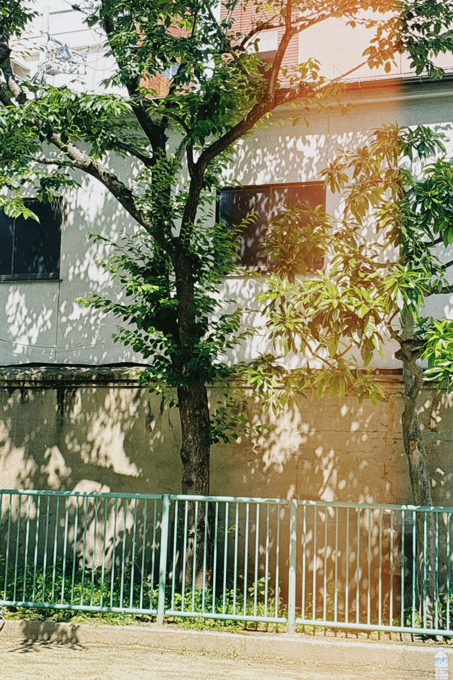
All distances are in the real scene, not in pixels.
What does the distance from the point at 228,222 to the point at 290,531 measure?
15.7ft

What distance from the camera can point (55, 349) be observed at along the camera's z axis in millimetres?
9867

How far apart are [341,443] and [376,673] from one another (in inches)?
119

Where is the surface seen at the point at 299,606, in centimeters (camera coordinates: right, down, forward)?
(89, 326, 781)

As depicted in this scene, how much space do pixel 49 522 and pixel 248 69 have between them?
20.9 ft

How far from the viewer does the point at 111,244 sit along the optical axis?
830 cm

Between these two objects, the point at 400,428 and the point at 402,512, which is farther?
the point at 400,428

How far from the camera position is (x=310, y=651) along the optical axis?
608 centimetres

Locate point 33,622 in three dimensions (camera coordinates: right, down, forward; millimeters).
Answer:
(-1990, 2914, 6598)

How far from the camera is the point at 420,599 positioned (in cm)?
678

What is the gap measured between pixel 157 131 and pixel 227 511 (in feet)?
16.2

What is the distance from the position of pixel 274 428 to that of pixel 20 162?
4.39 metres

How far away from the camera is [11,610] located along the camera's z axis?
280 inches

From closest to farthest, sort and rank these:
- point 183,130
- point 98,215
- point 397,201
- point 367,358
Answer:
point 367,358 < point 397,201 < point 183,130 < point 98,215

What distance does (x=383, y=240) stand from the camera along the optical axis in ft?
26.1

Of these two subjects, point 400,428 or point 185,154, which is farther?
point 185,154

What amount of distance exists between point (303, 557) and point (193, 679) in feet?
5.79

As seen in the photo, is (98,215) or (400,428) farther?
(98,215)

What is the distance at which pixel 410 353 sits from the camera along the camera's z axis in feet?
22.6

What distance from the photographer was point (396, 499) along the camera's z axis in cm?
805

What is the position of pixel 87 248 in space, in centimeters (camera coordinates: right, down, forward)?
(-217, -142, 995)

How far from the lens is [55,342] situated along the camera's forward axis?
389 inches

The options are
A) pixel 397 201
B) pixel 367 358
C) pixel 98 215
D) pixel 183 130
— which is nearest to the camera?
pixel 367 358
